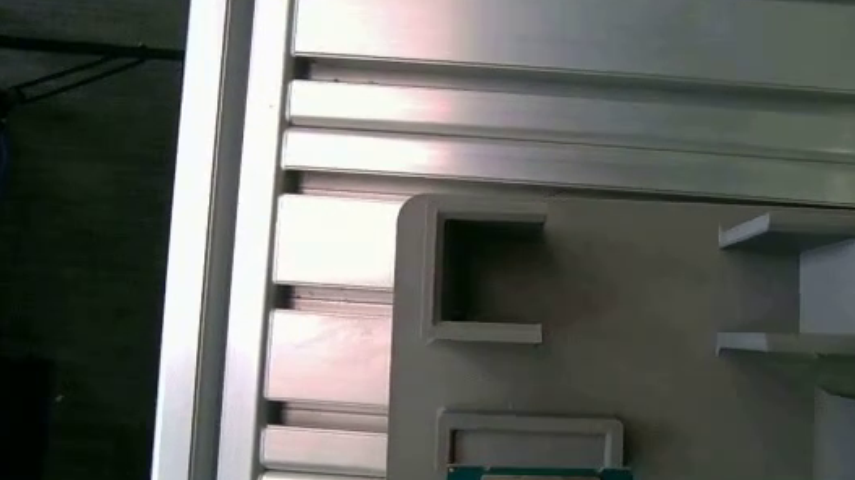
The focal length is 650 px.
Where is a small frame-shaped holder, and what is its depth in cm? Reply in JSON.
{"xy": [815, 270], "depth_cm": 20.3}
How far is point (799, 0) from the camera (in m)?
0.227
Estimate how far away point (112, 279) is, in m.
1.066
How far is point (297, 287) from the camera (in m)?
0.223
